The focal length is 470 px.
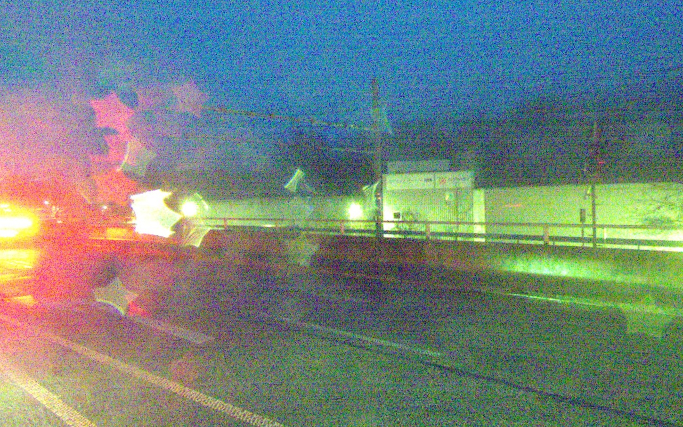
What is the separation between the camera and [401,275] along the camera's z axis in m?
9.21

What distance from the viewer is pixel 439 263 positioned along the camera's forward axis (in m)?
8.84

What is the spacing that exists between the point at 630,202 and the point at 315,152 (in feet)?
103

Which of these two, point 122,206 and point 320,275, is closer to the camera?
point 320,275

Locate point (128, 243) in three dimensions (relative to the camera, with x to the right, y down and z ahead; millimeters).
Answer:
(-7679, 1055, 16772)

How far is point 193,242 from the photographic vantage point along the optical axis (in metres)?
14.3

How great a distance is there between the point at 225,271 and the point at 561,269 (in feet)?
23.2

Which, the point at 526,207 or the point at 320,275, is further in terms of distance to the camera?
the point at 526,207

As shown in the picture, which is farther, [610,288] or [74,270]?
[74,270]

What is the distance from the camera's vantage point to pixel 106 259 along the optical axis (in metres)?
14.1

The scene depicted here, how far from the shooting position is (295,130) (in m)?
24.3

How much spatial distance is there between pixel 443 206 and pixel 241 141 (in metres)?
33.0

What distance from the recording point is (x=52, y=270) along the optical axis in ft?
38.6

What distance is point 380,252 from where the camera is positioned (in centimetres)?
973

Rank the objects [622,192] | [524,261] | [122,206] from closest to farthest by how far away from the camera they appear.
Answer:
[524,261]
[622,192]
[122,206]

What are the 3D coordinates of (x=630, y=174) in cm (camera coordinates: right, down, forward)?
(2535, -335, 4181)

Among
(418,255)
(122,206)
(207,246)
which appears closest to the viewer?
(418,255)

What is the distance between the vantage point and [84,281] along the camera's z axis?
31.8ft

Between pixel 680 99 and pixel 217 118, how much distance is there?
23980 millimetres

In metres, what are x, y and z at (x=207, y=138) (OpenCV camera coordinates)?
(-5.77, -3.15, 20.07)

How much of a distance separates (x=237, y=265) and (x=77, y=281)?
3679 mm

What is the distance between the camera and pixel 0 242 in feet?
56.2

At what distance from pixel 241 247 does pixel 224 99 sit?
1082 centimetres
